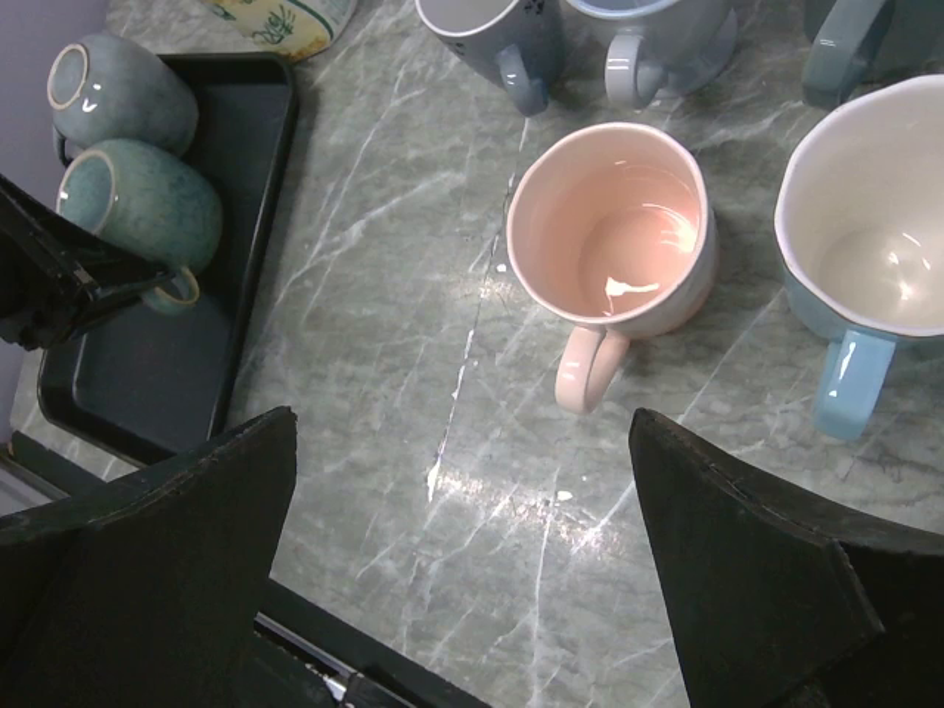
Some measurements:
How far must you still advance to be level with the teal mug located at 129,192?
260 mm
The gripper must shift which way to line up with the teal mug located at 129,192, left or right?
left
